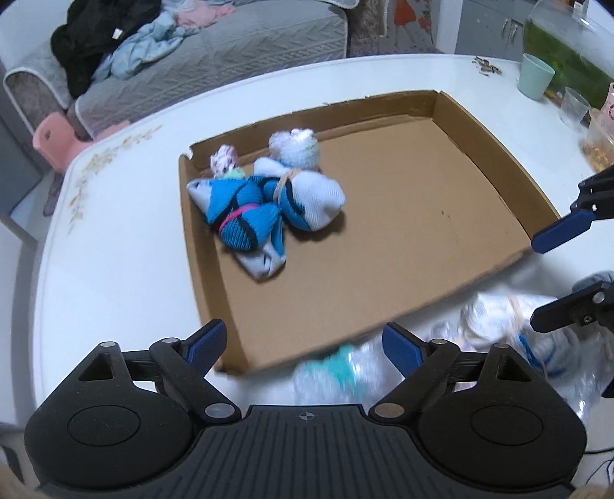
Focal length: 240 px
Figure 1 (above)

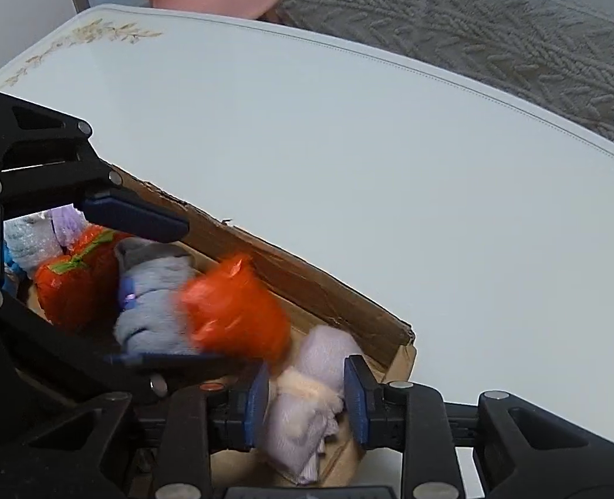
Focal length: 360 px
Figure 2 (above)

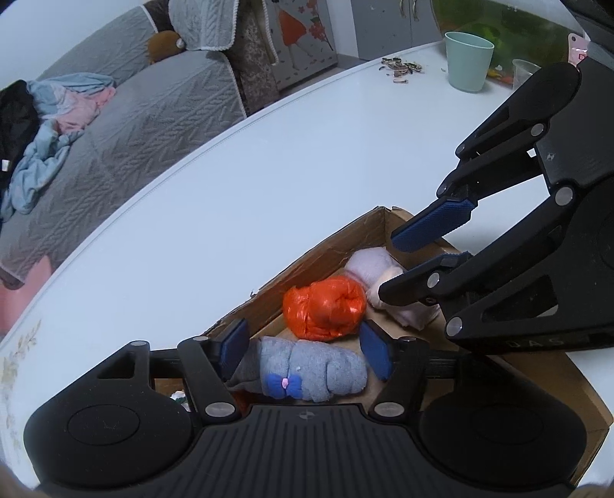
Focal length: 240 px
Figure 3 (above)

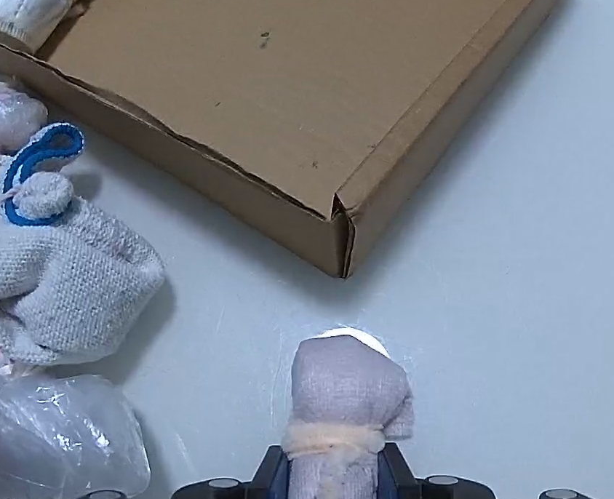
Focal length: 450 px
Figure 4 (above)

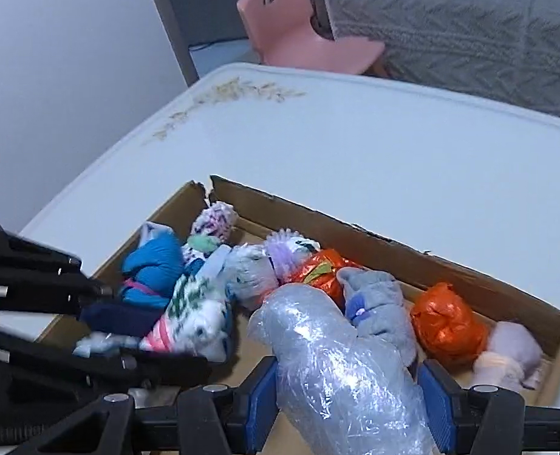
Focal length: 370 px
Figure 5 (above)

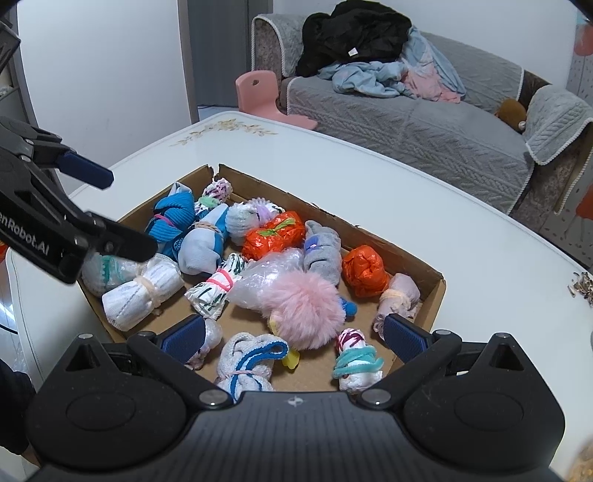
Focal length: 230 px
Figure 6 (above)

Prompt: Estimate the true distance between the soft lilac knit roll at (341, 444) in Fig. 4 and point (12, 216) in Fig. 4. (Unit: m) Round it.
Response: around 0.13 m

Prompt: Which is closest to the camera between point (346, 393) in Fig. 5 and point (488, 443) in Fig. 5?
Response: point (488, 443) in Fig. 5

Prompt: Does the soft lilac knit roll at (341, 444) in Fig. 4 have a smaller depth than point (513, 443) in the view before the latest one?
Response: no

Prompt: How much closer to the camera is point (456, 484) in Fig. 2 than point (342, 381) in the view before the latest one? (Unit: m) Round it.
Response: 0.06 m

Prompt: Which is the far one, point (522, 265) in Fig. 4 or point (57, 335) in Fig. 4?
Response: point (522, 265) in Fig. 4

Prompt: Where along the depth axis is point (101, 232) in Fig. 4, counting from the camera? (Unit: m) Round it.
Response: around 0.14 m

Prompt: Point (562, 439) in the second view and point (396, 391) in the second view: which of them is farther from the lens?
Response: point (396, 391) in the second view

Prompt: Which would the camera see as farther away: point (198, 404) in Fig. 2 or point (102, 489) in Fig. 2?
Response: point (198, 404) in Fig. 2

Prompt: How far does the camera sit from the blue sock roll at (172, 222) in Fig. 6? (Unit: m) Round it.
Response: around 0.18 m

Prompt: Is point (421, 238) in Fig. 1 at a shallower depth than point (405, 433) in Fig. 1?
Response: no

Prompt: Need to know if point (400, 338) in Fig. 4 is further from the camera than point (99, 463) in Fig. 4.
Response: yes

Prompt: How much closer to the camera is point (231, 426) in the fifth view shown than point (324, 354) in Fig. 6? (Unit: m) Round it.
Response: 0.07 m

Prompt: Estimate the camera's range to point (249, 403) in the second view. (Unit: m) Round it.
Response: around 0.09 m

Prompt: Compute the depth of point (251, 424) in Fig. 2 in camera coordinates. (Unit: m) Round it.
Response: around 0.09 m

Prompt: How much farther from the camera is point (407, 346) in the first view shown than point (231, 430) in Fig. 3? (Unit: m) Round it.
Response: 0.04 m

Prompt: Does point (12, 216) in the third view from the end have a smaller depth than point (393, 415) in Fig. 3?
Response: no

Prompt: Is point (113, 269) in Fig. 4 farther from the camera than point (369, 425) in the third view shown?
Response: yes

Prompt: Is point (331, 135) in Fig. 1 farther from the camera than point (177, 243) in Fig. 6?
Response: yes

